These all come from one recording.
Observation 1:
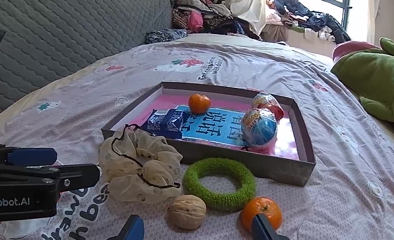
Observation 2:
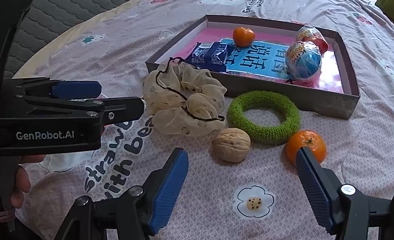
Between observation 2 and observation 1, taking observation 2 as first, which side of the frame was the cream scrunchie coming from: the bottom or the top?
the top
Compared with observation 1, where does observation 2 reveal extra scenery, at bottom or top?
bottom
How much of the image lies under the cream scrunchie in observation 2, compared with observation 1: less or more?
more
